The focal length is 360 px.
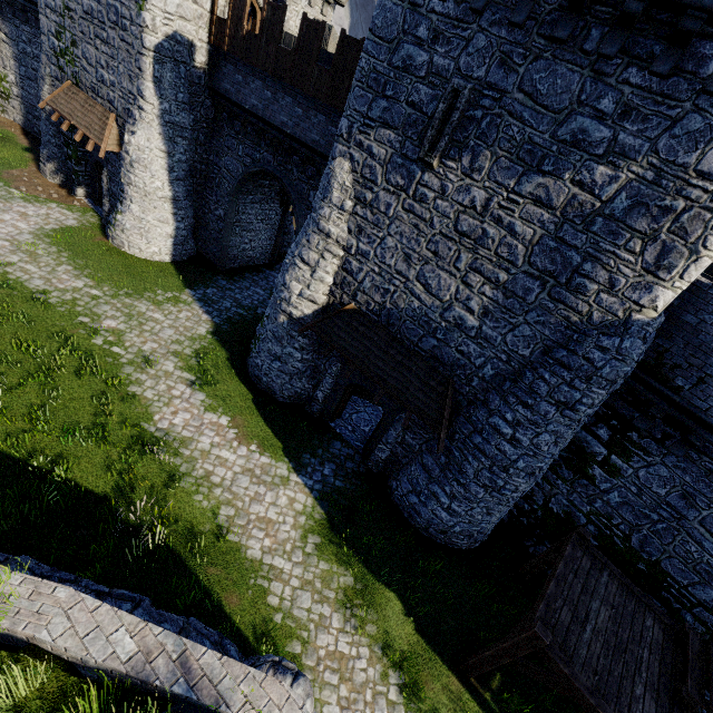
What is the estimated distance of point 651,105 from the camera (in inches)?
272

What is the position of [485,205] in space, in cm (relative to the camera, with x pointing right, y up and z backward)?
(328, 384, -908)

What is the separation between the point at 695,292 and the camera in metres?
8.45

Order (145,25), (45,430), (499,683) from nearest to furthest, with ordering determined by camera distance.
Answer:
(499,683), (45,430), (145,25)

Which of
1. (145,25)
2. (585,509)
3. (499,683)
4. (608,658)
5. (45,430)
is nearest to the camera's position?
(608,658)

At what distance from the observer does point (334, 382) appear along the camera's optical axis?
1403cm

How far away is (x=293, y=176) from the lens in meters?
16.1

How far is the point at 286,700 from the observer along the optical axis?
442 cm

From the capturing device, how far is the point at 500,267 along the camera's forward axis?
9.32m

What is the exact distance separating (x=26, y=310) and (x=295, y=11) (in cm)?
1856

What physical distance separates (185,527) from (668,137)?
47.1 feet

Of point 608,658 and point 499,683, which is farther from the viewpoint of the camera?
point 499,683

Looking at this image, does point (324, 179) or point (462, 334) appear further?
point (324, 179)

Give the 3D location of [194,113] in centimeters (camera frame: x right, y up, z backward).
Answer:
(-773, 1161, -1700)

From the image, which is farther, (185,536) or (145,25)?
(145,25)

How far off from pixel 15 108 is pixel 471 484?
118ft

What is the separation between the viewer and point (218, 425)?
12.9 m

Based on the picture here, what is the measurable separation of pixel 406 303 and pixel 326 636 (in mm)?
9364

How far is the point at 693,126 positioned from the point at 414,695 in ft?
45.1

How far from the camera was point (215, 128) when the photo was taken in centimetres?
1791

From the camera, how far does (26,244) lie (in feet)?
53.6

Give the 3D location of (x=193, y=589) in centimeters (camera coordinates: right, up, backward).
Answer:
(-389, -556, -849)

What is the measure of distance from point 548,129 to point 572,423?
279 inches
